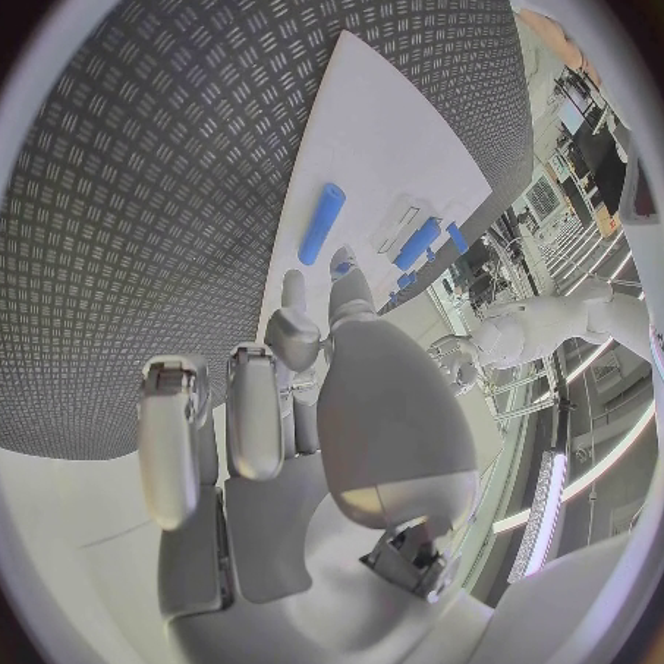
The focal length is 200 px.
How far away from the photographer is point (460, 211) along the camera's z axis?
0.266 metres

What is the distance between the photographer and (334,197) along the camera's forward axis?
0.106 meters

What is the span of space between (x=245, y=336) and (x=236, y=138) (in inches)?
7.36

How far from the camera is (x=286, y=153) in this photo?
8.6 centimetres

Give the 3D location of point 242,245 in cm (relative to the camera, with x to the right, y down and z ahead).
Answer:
(-6.0, -4.7, 11.9)

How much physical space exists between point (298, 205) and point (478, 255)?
6.688ft

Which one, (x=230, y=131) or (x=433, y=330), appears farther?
(x=433, y=330)

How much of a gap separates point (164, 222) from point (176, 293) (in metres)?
0.051

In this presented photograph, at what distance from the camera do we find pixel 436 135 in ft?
0.374

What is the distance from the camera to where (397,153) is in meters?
0.116

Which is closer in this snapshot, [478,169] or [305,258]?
[305,258]

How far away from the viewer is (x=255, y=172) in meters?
0.085

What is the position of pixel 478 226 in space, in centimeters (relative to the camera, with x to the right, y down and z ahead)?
(40.3, -23.2, 42.6)

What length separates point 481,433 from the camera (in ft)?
3.463

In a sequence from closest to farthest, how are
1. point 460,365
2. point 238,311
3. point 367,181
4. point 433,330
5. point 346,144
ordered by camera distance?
1. point 346,144
2. point 367,181
3. point 238,311
4. point 460,365
5. point 433,330

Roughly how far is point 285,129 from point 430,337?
1.374 metres

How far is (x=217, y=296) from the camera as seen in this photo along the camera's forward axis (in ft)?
0.465

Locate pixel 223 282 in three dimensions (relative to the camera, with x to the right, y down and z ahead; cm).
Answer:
(-8.2, -3.1, 13.4)

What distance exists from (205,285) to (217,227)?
1.70 inches

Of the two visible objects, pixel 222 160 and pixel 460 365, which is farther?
pixel 460 365

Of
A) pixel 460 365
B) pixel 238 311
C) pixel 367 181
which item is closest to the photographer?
pixel 367 181

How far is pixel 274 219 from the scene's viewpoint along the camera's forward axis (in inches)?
4.67

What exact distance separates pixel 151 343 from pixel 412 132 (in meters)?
0.243
